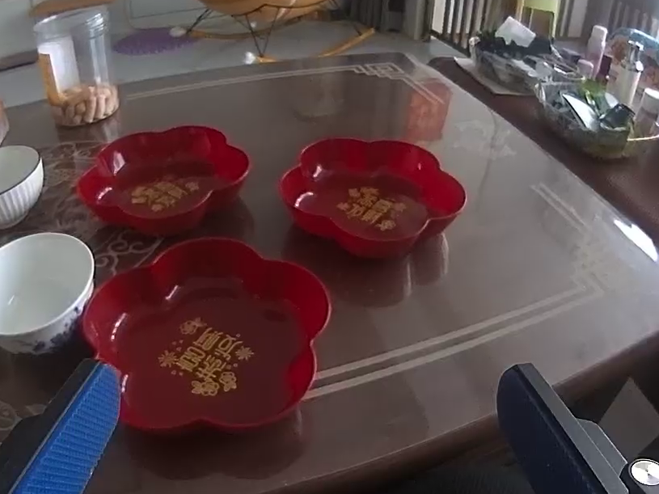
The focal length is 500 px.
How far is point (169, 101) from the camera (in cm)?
72.9
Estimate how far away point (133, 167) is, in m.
0.55
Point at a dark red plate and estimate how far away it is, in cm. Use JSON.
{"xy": [209, 332], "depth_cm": 37.6}
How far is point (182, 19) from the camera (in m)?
2.70
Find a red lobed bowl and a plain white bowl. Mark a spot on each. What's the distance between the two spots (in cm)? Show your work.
Red lobed bowl: pixel (155, 183), depth ≈ 53.8 cm
Plain white bowl: pixel (29, 292), depth ≈ 37.3 cm
Gap across the image ≈ 12.3 cm
Depth gap = 53.8 - 37.3 = 16.5 cm
Distance = sqrt(gap across the image^2 + depth gap^2) = sqrt(12.3^2 + 16.5^2) = 20.6 cm
